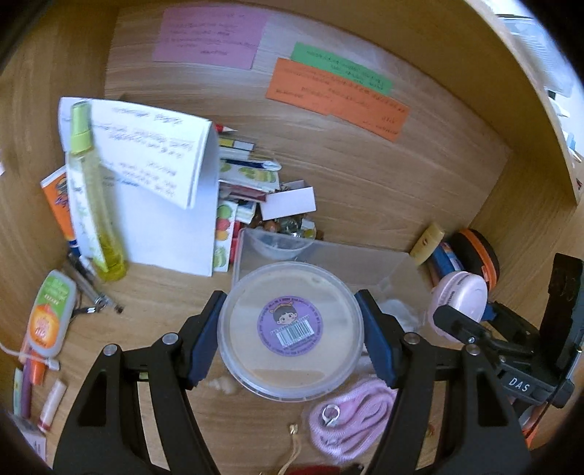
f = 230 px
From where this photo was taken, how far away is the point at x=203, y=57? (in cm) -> 20.6
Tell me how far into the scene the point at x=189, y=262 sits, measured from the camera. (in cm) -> 26.5
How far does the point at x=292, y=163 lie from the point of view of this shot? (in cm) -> 32.7
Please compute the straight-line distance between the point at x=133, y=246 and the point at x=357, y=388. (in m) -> 0.319
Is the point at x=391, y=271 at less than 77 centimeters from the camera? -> Yes
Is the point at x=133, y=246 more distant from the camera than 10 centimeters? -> Yes
